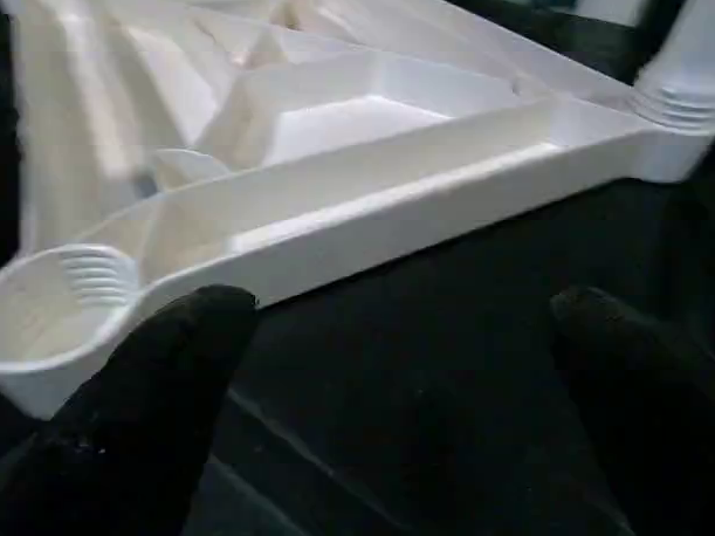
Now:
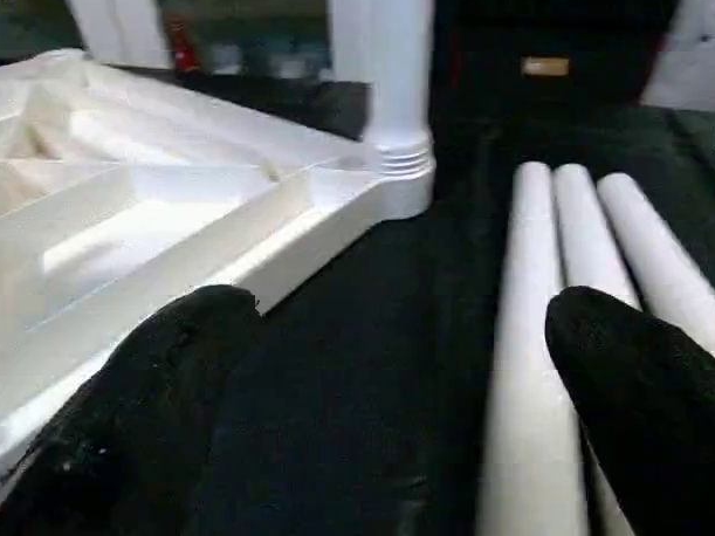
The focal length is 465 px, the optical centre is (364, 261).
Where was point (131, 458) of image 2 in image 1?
on the gripper
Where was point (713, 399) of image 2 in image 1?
on the gripper
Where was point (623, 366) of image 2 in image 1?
on the gripper
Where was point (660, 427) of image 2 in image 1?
on the gripper
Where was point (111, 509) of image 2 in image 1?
on the gripper
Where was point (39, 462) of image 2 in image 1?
on the gripper
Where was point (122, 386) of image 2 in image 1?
on the gripper
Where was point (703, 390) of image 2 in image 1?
on the gripper
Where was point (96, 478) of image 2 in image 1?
on the gripper
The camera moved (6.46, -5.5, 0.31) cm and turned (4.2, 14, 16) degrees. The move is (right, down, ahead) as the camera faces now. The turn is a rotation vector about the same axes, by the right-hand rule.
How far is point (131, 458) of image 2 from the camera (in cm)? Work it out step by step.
Match in image 1: it moves with the camera, so can't triangulate
Estimated depth ~ 5.9 cm
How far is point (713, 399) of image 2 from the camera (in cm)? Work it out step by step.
Match in image 1: it moves with the camera, so can't triangulate
Estimated depth ~ 6.0 cm
